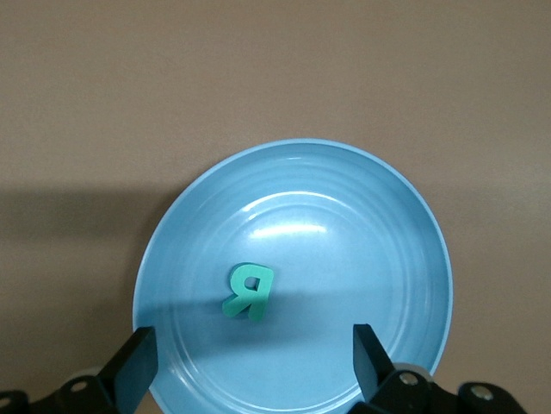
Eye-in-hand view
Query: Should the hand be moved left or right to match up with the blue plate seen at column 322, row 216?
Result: Right
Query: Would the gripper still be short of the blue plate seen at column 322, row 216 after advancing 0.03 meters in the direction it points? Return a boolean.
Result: True
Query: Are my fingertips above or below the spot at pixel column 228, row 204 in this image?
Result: Below
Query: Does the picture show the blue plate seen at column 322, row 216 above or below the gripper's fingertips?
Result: Above
